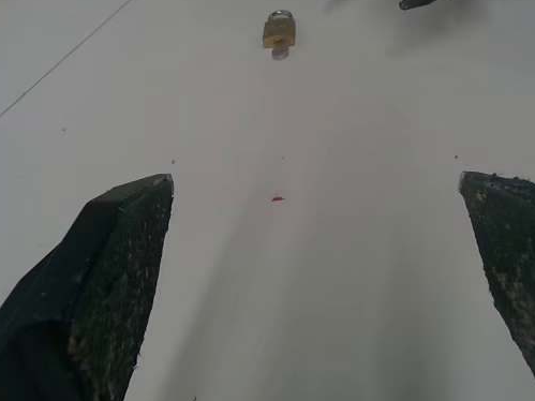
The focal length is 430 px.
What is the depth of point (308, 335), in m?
0.170
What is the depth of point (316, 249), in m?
0.197
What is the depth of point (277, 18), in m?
0.315
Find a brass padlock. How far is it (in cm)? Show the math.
Pixel: (280, 26)
Endpoints: (263, 34), (295, 34)
Apparent size = 295 − 263 = 32 px
True size ≈ 2.3 cm
Distance from the camera = focal length × true size / apparent size = 430 × 2.3 / 32 = 30.9 cm
